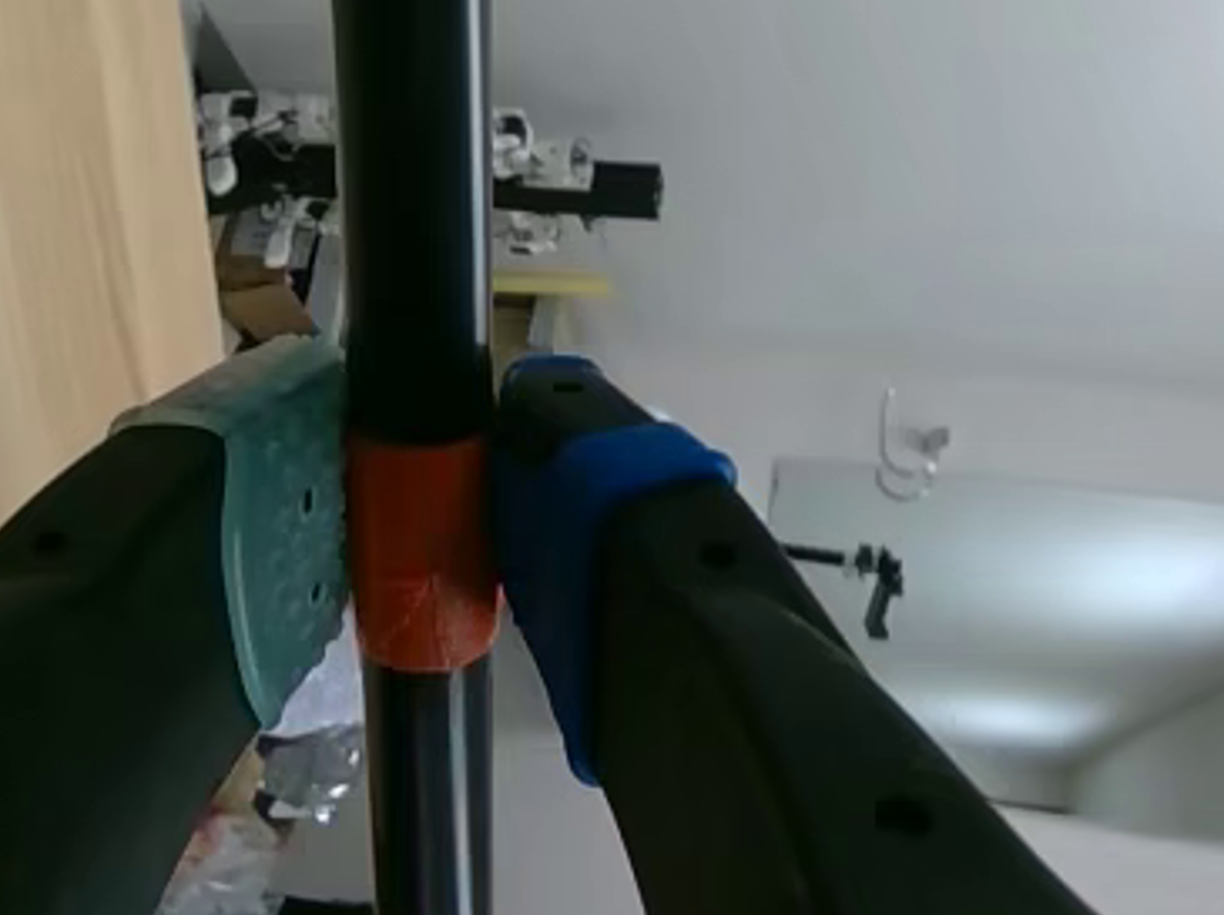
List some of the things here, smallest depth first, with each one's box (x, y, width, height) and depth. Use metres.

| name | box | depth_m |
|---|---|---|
| clear plastic bag | [262, 724, 100, 101] | 2.145 |
| cardboard box | [221, 282, 94, 60] | 2.340 |

